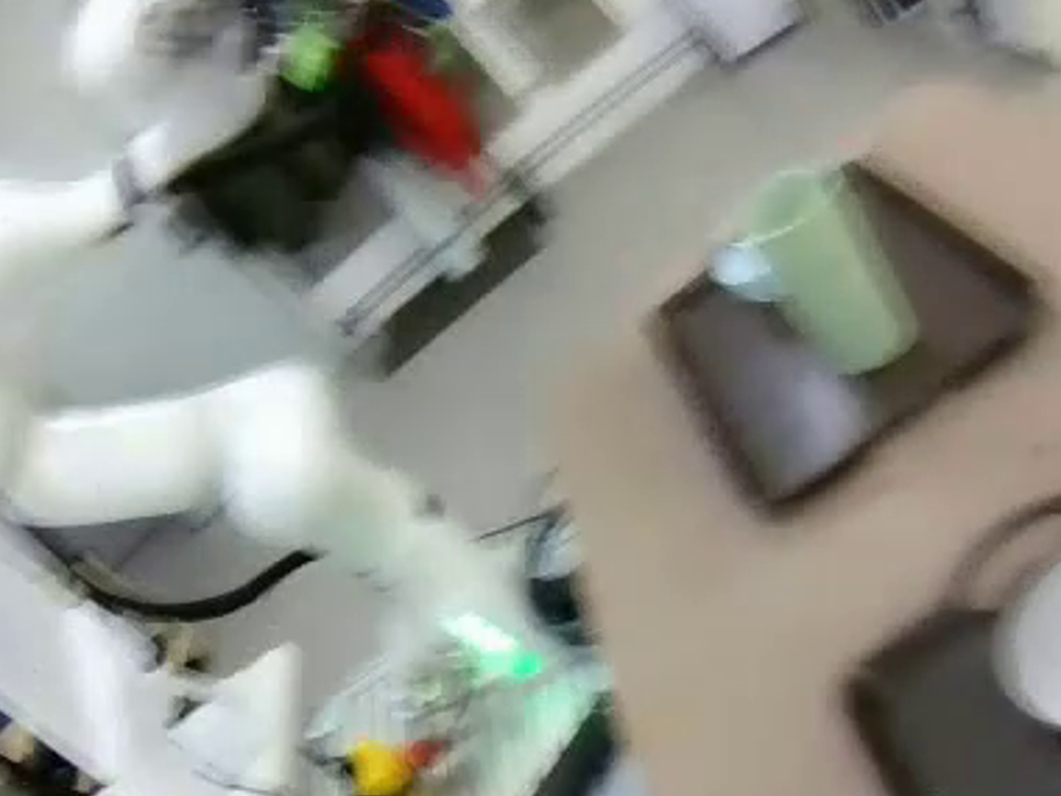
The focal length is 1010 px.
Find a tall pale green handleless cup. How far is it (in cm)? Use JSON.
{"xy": [841, 294], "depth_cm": 74.1}
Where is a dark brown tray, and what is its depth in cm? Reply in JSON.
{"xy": [791, 420], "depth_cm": 83.1}
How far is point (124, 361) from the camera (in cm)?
416.2
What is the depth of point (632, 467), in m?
0.940
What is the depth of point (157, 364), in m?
4.201
